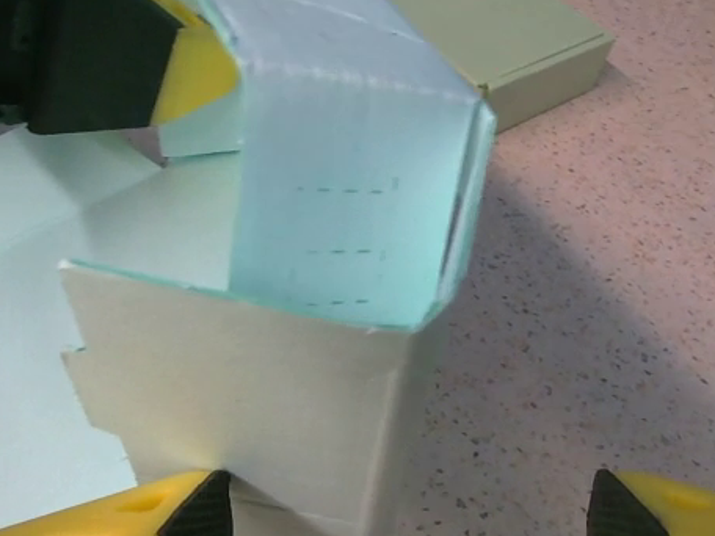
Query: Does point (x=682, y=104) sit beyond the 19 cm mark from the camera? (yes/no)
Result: Yes.
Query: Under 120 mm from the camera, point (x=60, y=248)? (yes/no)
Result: No.
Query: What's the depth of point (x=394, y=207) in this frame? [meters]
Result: 0.091 m.
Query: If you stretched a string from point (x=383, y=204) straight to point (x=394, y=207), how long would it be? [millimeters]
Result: 2 mm.
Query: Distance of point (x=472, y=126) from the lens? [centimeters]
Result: 9.1 cm.
